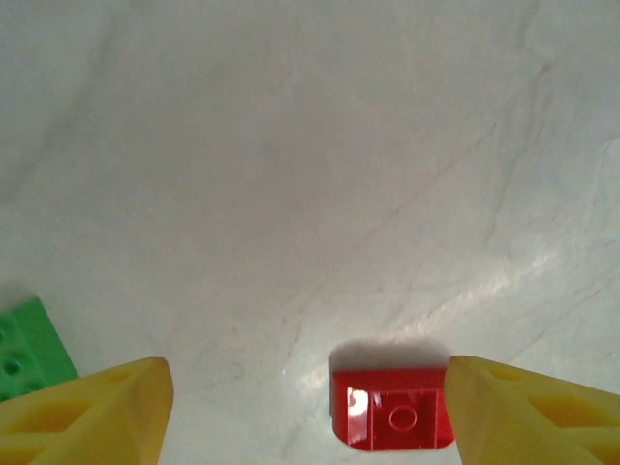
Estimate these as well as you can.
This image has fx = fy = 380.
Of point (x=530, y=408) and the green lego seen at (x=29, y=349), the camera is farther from the green lego seen at (x=29, y=349).
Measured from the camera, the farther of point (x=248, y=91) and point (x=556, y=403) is point (x=248, y=91).
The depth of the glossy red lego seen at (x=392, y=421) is 0.175 meters.
